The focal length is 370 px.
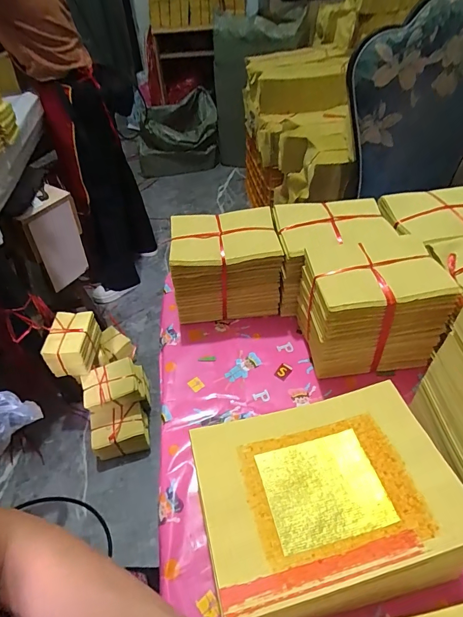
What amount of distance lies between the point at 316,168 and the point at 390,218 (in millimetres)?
811

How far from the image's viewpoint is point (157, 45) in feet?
7.045

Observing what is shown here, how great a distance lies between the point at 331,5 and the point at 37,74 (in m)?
1.398

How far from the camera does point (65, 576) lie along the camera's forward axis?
0.290 m

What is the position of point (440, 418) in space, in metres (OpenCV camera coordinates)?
(0.225, 0.119, 0.400)

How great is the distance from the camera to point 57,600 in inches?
11.18

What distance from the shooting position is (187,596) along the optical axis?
1.178 ft

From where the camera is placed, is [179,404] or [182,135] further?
[182,135]

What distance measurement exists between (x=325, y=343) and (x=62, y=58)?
51.75 inches

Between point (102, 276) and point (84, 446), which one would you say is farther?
point (102, 276)

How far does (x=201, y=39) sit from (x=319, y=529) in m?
2.493

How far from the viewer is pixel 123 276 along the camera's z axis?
6.217ft

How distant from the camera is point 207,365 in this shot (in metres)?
0.545

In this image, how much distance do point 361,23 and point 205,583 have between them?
2175 millimetres

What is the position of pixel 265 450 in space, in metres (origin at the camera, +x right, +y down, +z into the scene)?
(0.035, 0.143, 0.375)

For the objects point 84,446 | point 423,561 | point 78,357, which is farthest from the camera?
point 84,446

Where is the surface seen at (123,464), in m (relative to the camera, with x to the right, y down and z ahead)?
(-0.350, 0.503, 1.200)

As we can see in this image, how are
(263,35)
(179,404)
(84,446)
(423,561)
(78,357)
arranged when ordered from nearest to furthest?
(423,561)
(179,404)
(78,357)
(84,446)
(263,35)

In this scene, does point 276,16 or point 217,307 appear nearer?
point 217,307

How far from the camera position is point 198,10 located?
2094mm

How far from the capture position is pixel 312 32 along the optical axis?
1.928 metres

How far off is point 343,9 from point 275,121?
648 mm

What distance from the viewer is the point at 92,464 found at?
1.197 meters
